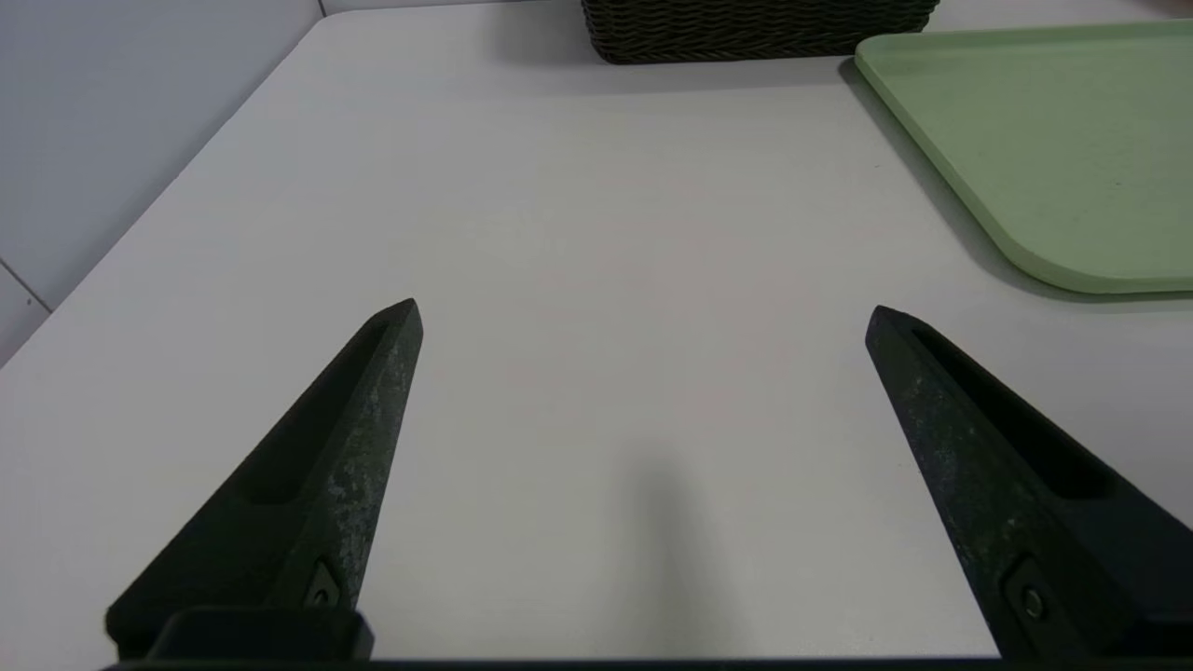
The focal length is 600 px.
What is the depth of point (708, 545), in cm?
17.8
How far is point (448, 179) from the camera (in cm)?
33.5
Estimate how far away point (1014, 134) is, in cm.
33.7
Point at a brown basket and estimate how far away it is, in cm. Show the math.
Location: (648, 31)
Opposite edges: (589, 31), (905, 31)
Apparent size = 905 − 589 = 316 px
Real size ≈ 22.2 cm
Depth = focal length × real size / apparent size = 600 × 22.2 / 316 = 42.2 cm
